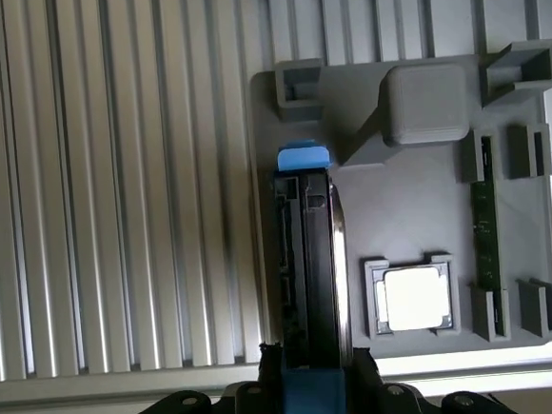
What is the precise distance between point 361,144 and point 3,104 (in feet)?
0.89

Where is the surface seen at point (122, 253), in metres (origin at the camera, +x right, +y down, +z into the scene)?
(-0.116, 0.035, 0.283)

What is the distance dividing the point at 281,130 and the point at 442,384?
0.22 metres

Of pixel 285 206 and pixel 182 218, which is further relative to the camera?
pixel 182 218

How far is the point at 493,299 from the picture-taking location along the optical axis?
0.25 metres

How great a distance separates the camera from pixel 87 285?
284 mm

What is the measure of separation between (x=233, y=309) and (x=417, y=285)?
0.13 meters

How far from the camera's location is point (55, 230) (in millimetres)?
285

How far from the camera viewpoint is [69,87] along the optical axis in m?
0.28

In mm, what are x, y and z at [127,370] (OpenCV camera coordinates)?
(-114, 125, 283)

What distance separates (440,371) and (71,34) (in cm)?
37.6

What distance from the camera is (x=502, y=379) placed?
269 millimetres

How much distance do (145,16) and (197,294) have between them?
8.34 inches

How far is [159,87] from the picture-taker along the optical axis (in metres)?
0.28

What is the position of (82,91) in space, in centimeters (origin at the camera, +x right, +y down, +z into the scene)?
(-14.5, -8.6, 28.5)

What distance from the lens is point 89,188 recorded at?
0.932ft

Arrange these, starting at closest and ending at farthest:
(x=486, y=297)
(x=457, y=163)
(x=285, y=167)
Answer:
(x=285, y=167), (x=486, y=297), (x=457, y=163)

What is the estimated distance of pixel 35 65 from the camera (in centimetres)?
28.7

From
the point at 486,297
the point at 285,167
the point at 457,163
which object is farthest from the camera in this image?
the point at 457,163

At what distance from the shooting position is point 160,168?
282 mm

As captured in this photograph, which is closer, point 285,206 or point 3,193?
point 285,206

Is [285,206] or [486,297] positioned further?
[486,297]

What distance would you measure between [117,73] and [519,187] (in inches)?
12.10
